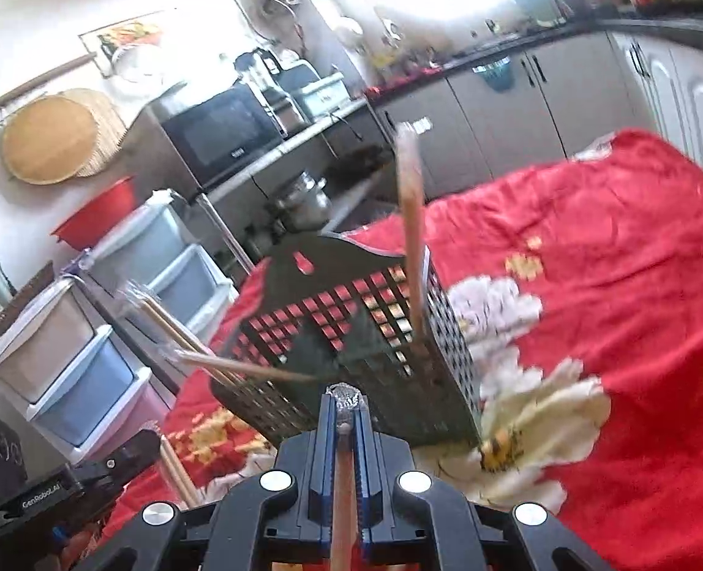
Is the point at (212,138) in front of the point at (373,45), as seen from the camera?
Yes
I'd like the distance from the camera to the point at (220,383). Round it. Don't use digits.
Ten inches
What's the spatial distance between the point at (530,150) and the point at (561,327)? Round it. Don't use digits.
Sixty-five inches
In terms of distance to the camera, which is greater: the point at (561,327) or the point at (450,347)?
The point at (561,327)
